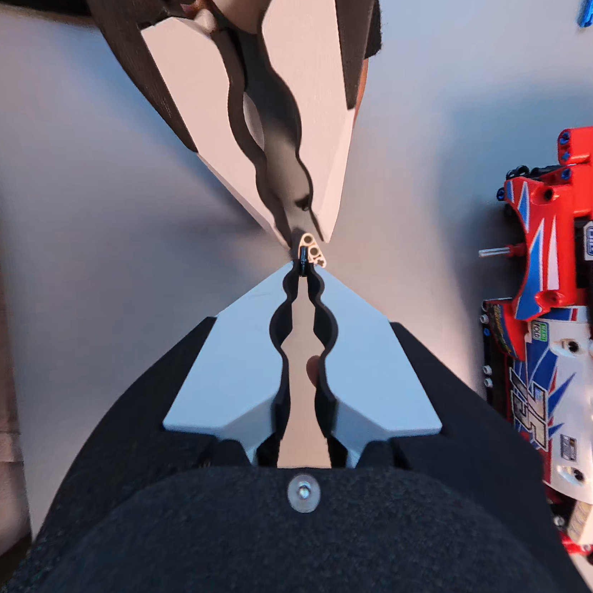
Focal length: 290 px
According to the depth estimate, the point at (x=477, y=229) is 0.172 meters from the camera.
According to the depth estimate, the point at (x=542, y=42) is 0.159 meters from the camera.
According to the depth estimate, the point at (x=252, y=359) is 0.081 meters from the camera.
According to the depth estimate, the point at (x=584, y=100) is 0.161 meters from the camera.
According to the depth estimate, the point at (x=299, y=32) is 0.094 meters from the camera.
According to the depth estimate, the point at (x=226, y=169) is 0.127 meters from the camera.
